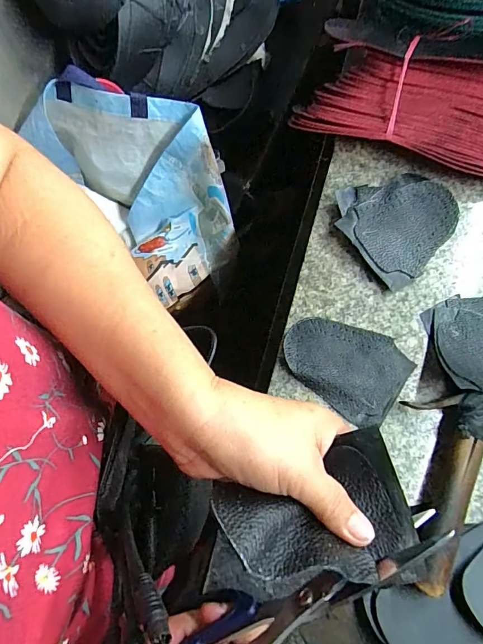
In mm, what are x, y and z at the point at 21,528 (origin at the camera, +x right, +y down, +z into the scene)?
(-112, 105, 208)

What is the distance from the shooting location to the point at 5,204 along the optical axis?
0.797ft

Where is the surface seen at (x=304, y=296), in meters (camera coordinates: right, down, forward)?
(0.067, -0.027, 0.435)

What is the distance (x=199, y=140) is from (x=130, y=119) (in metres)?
0.112

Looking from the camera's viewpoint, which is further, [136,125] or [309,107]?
[136,125]

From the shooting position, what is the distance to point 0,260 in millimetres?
253

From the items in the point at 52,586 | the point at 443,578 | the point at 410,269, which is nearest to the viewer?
the point at 52,586

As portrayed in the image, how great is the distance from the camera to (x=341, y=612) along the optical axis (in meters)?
0.374

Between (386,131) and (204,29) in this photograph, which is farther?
(204,29)

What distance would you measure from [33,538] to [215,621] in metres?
0.112

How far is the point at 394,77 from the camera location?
43.3 cm

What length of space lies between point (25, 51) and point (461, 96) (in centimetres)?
60.2

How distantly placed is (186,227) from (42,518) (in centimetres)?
49.8

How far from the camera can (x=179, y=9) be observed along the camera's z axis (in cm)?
64.4

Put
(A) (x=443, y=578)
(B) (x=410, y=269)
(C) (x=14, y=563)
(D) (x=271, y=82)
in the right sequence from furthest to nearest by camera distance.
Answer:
1. (D) (x=271, y=82)
2. (B) (x=410, y=269)
3. (A) (x=443, y=578)
4. (C) (x=14, y=563)

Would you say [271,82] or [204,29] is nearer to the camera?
[204,29]

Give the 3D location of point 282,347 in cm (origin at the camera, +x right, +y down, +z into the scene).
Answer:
(4.1, 2.6, 41.4)

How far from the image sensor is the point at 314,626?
0.375 metres

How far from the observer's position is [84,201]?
0.266 meters

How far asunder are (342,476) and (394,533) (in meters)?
0.039

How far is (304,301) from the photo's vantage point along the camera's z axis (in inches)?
17.09

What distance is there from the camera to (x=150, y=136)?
0.616 m

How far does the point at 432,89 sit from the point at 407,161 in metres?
0.074
